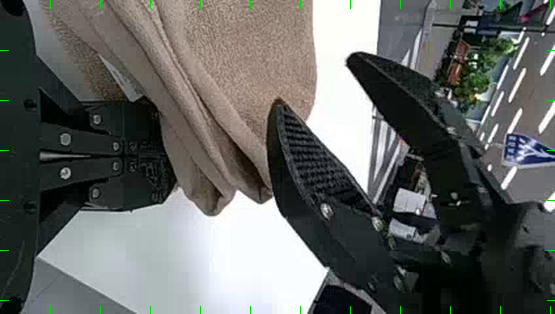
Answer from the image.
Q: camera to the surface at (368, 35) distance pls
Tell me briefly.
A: Around 53.1 centimeters.
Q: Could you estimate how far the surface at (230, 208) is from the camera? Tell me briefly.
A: Somewhere near 31.1 centimeters.
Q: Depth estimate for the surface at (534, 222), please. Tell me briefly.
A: About 13.9 centimeters.
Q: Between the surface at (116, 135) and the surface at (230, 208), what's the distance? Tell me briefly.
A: Looks like 16.5 centimeters.
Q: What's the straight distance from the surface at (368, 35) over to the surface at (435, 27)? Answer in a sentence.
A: My estimate is 758.6 centimeters.
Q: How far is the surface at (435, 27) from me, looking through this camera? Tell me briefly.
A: 661.9 centimeters.
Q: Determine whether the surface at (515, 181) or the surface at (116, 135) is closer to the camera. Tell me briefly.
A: The surface at (116, 135), by the look of it.
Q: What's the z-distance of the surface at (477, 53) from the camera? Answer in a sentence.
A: I'd say 1039.8 centimeters.
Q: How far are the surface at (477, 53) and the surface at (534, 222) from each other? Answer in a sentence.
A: That's roughly 1313.3 centimeters.
